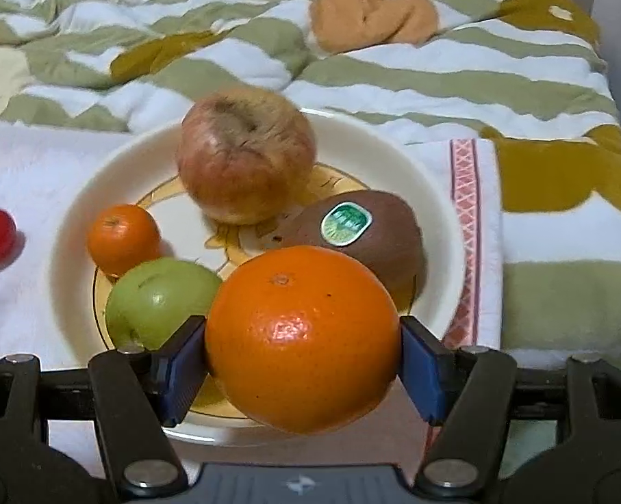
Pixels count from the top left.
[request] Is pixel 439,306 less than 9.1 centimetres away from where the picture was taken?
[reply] No
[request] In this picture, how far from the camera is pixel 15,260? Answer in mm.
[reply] 266 millimetres
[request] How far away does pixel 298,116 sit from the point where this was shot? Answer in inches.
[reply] 9.9 inches
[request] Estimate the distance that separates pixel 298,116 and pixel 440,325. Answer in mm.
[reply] 125 millimetres
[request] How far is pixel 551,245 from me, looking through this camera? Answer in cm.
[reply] 39.1 centimetres
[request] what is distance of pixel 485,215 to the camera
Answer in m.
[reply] 0.279 metres
